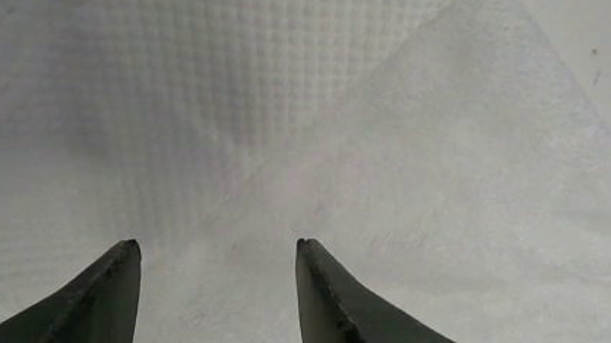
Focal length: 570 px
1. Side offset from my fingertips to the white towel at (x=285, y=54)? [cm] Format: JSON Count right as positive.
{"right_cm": 2.0}
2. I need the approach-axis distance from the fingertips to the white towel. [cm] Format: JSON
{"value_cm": 6.2}
